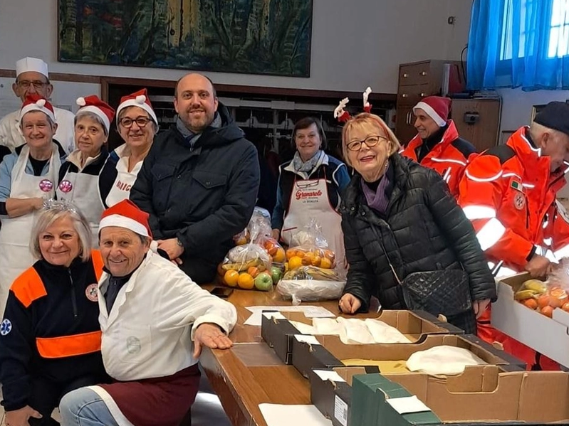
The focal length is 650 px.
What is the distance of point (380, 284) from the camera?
93.2 inches

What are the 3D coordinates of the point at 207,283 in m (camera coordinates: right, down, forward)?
(-0.32, 0.29, 2.67)

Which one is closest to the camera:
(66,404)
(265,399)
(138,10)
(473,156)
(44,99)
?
(265,399)

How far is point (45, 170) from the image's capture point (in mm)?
3425

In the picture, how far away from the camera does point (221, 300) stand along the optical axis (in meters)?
2.15

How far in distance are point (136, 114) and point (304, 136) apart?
3.98 ft

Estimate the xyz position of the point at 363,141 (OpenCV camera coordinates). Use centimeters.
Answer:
(27, -24, 221)

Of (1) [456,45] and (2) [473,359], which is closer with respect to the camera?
(2) [473,359]

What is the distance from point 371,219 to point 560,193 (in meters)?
3.14

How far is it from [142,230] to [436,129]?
2105mm

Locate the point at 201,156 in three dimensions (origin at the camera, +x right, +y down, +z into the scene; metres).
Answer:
(-0.35, -0.24, 2.70)

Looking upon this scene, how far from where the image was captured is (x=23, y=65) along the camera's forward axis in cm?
430

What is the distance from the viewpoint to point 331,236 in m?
3.96

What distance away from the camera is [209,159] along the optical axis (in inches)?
106

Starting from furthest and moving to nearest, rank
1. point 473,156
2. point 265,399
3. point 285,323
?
point 473,156, point 285,323, point 265,399

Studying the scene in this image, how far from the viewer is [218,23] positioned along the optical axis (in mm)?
6060

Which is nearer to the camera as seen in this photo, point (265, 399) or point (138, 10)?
point (265, 399)

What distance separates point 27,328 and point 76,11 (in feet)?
13.4

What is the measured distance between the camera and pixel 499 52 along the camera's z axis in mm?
5319

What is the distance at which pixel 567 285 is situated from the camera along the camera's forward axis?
2.53 m

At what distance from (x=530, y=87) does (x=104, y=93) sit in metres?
3.63

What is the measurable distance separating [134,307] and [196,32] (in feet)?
14.1

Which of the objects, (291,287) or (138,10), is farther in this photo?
(138,10)
